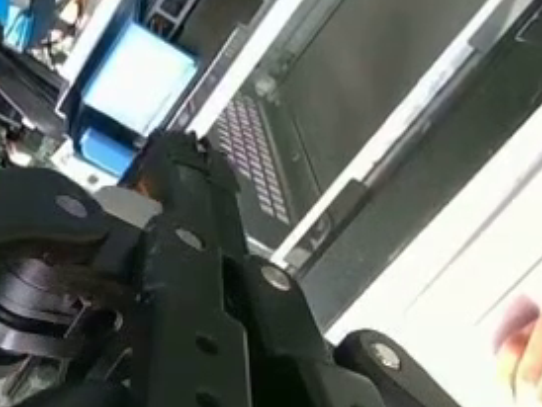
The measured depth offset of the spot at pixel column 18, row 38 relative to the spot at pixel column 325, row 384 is six centimetres.
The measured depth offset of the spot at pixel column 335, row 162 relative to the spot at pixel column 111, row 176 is seven centimetres.
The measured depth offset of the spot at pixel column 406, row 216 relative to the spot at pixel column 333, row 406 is thirteen centimetres.
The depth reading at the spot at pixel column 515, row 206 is forty-four centimetres.
